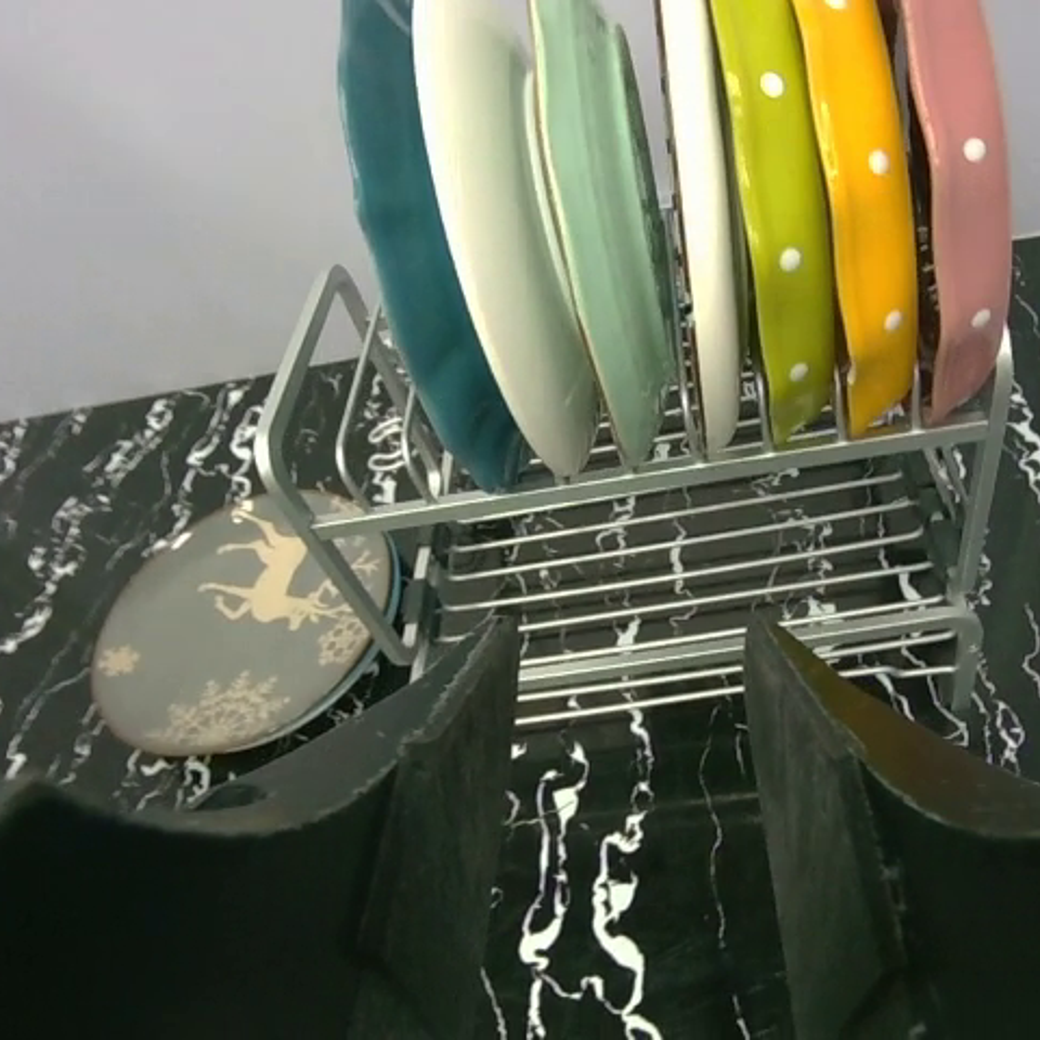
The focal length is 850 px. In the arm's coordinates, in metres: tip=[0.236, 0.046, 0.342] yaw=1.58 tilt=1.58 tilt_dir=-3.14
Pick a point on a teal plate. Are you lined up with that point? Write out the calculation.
Teal plate: at (594, 141)
Spot straight below the gripper: (793, 1018)
Offset right in the image ≈ -0.008 m
Offset up in the image ≈ 0.172 m
Image right, in the arm's axes = (cos(yaw), sin(yaw)) = (cos(1.58), sin(1.58)) = (-0.009, 1.000)
Image up, in the arm's axes = (-sin(yaw), cos(yaw)) = (-1.000, -0.009)
Move = offset right · image right + offset up · image up = -0.008 · (-0.009, 1.000) + 0.172 · (-1.000, -0.009) = (-0.172, -0.010) m
New position = tip + move = (0.236, 0.046) + (-0.172, -0.010) = (0.064, 0.036) m
Distance to move = √((-0.172)² + (-0.010)²) = 0.172 m
Lined up (within 0.02 m)? 0.172 ≥ 0.02, so no
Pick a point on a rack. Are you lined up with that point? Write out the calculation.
Rack: at (633, 573)
Spot straight below the gripper: (793, 1018)
Offset right in the image ≈ -0.074 m
Offset up in the image ≈ 0.270 m
Image right, in the arm's axes = (cos(yaw), sin(yaw)) = (cos(1.58), sin(1.58)) = (-0.009, 1.000)
Image up, in the arm's axes = (-sin(yaw), cos(yaw)) = (-1.000, -0.009)
Move = offset right · image right + offset up · image up = -0.074 · (-0.009, 1.000) + 0.270 · (-1.000, -0.009) = (-0.269, -0.076) m
New position = tip + move = (0.236, 0.046) + (-0.269, -0.076) = (-0.033, -0.030) m
Distance to move = √((-0.269)² + (-0.076)²) = 0.280 m
Lined up (within 0.02 m)? 0.280 ≥ 0.02, so no
